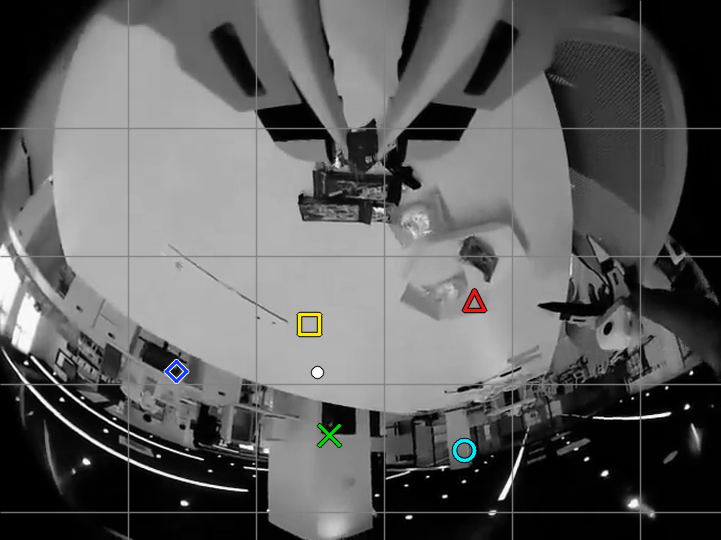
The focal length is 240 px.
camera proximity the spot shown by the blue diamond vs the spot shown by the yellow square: The spot shown by the yellow square.
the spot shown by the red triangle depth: 0.4 metres.
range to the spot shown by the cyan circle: 4.3 metres.
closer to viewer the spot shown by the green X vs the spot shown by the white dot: The spot shown by the white dot.
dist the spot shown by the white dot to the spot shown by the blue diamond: 2.8 metres.
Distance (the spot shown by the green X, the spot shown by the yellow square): 2.7 metres.
